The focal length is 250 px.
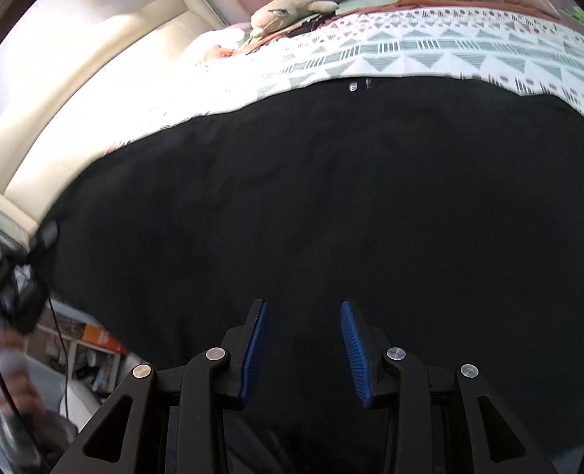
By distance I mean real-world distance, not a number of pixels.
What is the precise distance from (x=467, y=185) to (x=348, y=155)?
0.117m

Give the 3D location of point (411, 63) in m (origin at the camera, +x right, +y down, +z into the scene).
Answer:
(0.195, -0.292, 0.313)

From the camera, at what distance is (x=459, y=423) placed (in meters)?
0.042

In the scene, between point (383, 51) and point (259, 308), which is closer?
point (259, 308)

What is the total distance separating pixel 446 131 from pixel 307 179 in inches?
6.08

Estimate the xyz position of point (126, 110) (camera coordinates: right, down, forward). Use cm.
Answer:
(-72.1, -54.9, 82.6)

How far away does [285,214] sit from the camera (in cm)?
21.7

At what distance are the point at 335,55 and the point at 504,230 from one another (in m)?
0.519

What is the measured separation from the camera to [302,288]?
0.178m

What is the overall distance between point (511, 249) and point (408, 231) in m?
0.083

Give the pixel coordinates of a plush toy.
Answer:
(300, 3)

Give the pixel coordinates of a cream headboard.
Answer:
(75, 97)

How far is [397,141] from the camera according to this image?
22.8cm

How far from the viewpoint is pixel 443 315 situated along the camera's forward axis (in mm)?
136

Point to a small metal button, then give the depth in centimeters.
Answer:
[354,86], 30.5 centimeters

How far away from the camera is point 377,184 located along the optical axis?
207mm

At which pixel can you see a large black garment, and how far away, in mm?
(321, 190), 222 mm

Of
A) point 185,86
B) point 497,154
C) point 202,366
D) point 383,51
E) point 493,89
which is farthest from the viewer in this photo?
point 185,86

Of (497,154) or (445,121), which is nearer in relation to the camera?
(497,154)

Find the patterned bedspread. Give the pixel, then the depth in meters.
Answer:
(422,52), 0.318 meters

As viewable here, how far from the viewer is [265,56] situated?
650 mm

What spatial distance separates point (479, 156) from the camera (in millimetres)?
177
